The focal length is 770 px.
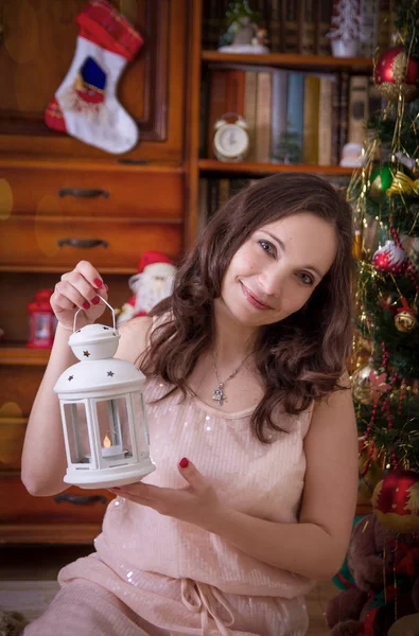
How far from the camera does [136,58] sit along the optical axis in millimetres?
2654

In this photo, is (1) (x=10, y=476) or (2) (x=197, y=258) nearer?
(2) (x=197, y=258)

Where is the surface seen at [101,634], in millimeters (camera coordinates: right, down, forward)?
(-144, 423, 1023)

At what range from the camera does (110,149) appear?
2639 mm

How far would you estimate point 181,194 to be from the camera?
2662 millimetres

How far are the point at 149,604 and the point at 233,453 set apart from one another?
0.83ft

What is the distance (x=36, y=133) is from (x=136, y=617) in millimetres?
1923

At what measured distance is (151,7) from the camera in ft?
8.66

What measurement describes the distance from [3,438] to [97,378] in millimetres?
1800

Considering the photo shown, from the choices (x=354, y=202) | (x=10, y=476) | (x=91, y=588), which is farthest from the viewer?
(x=10, y=476)

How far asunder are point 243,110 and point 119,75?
45 cm

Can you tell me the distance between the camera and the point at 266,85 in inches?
108

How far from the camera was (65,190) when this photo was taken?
2.62 metres

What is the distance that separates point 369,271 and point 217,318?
715 mm

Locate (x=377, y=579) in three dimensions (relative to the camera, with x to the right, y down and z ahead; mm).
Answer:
(423, 659, 1934)

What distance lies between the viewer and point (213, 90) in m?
2.73

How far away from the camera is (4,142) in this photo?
2.61 meters

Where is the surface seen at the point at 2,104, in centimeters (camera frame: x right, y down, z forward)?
(-71, -73, 262)

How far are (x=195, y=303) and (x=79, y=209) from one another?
146cm

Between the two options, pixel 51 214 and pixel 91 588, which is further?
pixel 51 214

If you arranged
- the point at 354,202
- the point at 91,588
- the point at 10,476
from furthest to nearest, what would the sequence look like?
the point at 10,476, the point at 354,202, the point at 91,588

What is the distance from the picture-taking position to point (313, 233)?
1.17 m

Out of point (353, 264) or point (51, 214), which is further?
point (51, 214)
